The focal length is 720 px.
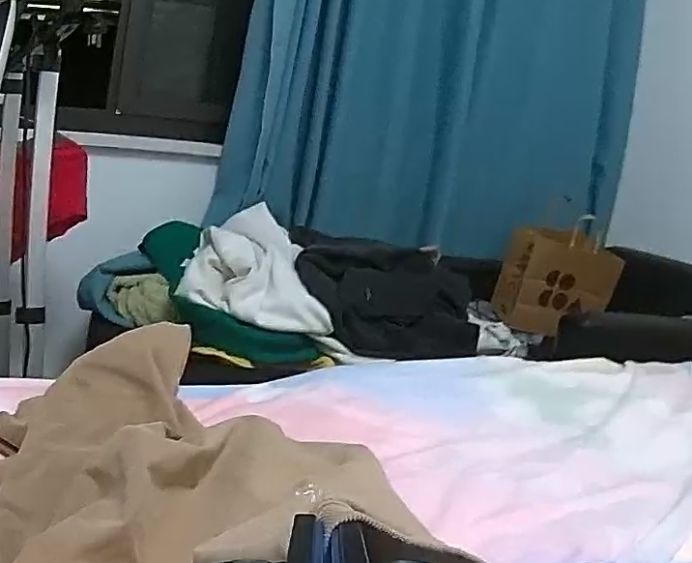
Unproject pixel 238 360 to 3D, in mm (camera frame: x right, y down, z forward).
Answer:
(-210, 153, 1401)

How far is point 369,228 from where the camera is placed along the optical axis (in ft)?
6.79

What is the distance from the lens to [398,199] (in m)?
2.10

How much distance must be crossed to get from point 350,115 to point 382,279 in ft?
2.02

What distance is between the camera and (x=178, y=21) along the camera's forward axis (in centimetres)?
189.7

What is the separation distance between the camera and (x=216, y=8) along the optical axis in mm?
1925

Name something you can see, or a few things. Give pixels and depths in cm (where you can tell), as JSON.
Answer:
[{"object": "pastel sheet", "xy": [562, 450], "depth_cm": 67.7}, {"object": "tan garment", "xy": [116, 489]}]

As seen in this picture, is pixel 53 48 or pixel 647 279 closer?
pixel 53 48

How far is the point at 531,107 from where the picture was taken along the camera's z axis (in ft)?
7.15

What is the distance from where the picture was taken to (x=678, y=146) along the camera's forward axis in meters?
2.12

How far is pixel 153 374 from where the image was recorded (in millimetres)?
436

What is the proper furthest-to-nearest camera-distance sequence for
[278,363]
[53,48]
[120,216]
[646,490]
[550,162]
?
1. [550,162]
2. [120,216]
3. [278,363]
4. [53,48]
5. [646,490]

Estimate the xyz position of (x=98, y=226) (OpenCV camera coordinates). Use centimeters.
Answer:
(-62.6, -14.6, 176.8)

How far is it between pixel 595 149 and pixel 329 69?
990 mm

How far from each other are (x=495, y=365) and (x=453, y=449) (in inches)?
10.51

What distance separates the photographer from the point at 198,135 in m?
1.88

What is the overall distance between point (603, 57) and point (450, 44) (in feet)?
1.88

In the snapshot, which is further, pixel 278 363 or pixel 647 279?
pixel 647 279
